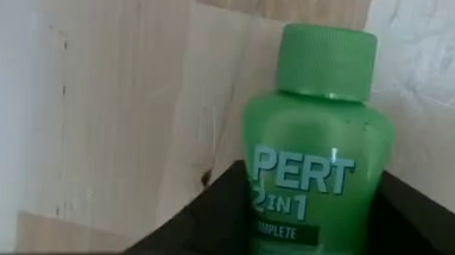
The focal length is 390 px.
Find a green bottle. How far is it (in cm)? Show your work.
Position in the image: (305, 195)
Opposite edges: (247, 173), (381, 174)
Apparent size = sqrt((381 - 247)**2 + (174 - 173)**2) = 134 px
Physical size ~ 2.7 cm
Distance = focal length * physical size / apparent size = 390 * 2.7 / 134 = 7.9 cm
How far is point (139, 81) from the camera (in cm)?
8.5
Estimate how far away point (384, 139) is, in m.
0.077
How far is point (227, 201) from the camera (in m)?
0.076
